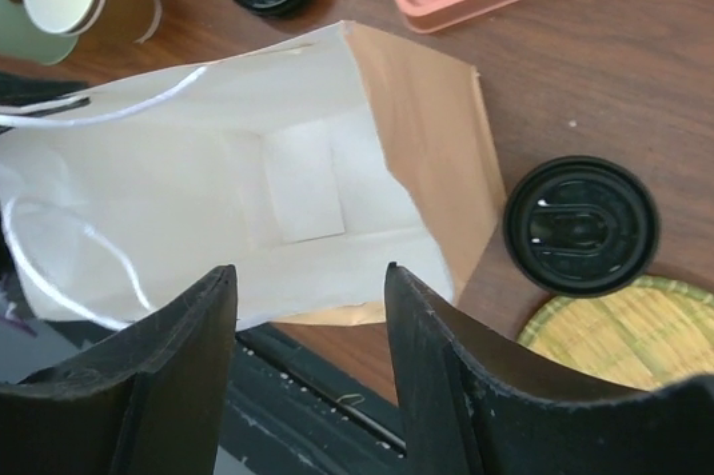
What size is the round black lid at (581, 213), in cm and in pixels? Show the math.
Actual span ≈ 8.5 cm
Endpoints: (581, 156), (581, 295)
Span in pixels = 295 - 156 = 139 px
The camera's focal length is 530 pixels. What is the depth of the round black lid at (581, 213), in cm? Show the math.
Depth = focal length × actual span / span in pixels = 530 × 8.5 / 139 = 32.4 cm
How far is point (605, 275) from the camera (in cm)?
31.0
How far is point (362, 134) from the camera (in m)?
0.462
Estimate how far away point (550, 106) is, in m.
0.410
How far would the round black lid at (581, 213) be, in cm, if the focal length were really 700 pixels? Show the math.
Depth = focal length × actual span / span in pixels = 700 × 8.5 / 139 = 42.8 cm
